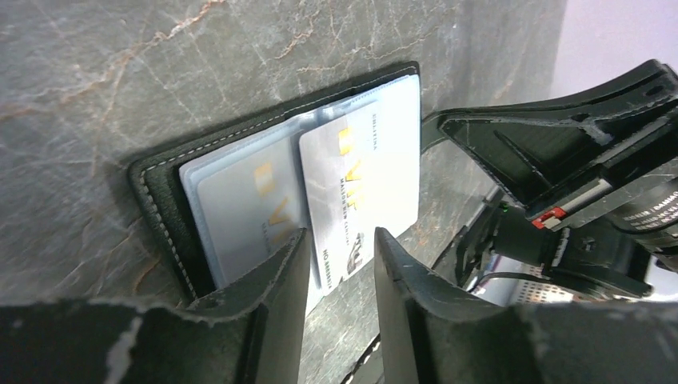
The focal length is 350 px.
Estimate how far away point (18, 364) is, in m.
0.03
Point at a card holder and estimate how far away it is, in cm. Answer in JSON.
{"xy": [153, 170], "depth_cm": 10.0}
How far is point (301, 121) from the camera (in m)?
0.14
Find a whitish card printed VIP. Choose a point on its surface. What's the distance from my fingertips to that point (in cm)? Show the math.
Where the fingertips would meet: pixel (339, 236), depth ≈ 14.9 cm
Whitish card printed VIP: pixel (337, 146), depth ≈ 15.2 cm
Ahead = object depth - fingertip depth = 15.2 - 14.9 = 0.3 cm
Right of the fingertips ≈ -0.1 cm
Down from the fingertips ≈ -3.9 cm
Straight-line distance = √(ahead² + right² + down²) = √(0.3² + (-0.1)² + (-3.9)²) = 3.9 cm
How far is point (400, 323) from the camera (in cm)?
8.7
